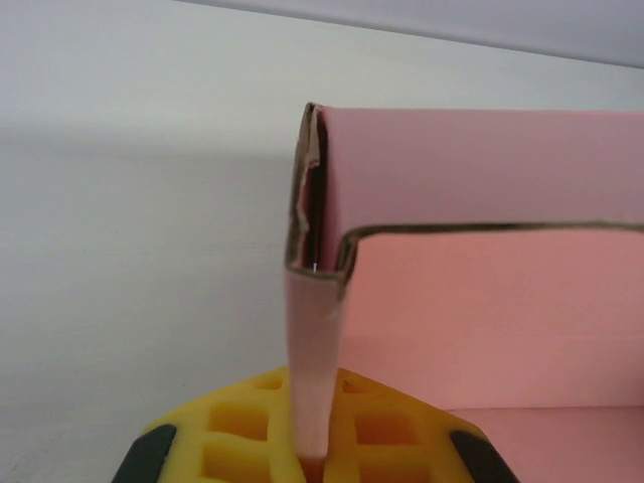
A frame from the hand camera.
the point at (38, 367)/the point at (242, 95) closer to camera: the point at (38, 367)
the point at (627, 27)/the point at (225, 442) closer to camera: the point at (225, 442)
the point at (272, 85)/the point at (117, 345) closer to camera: the point at (117, 345)
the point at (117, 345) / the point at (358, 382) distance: 0.161m
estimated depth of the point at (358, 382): 0.082m
